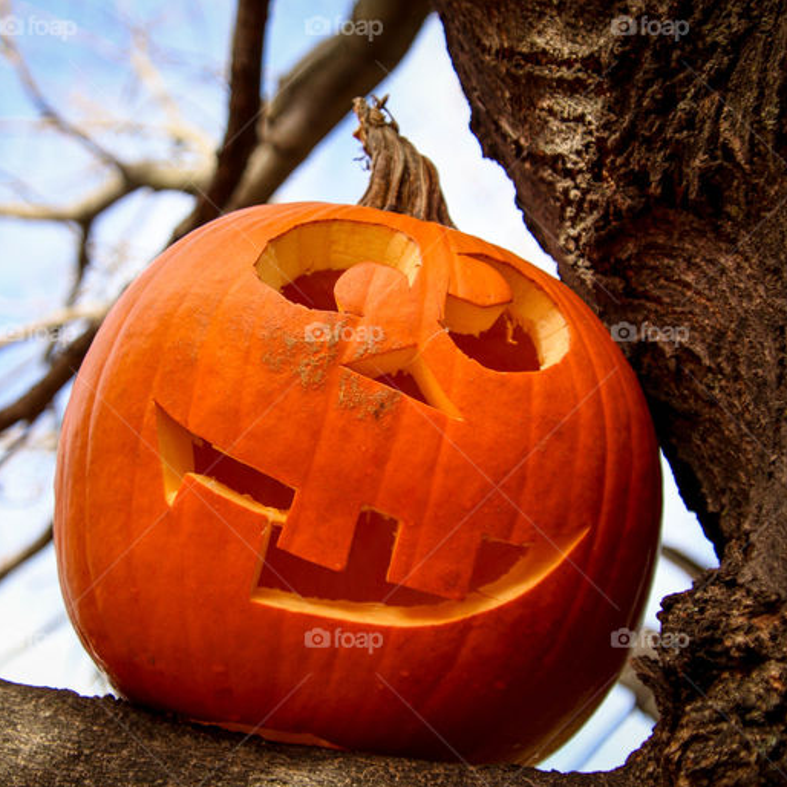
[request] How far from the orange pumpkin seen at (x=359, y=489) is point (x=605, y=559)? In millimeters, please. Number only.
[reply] 114
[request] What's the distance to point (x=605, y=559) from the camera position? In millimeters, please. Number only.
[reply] 623
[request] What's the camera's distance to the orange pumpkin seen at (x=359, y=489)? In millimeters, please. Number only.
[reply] 592
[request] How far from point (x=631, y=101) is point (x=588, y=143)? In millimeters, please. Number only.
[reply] 30
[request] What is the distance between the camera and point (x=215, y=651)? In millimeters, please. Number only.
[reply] 593
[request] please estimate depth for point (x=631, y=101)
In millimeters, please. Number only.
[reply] 629
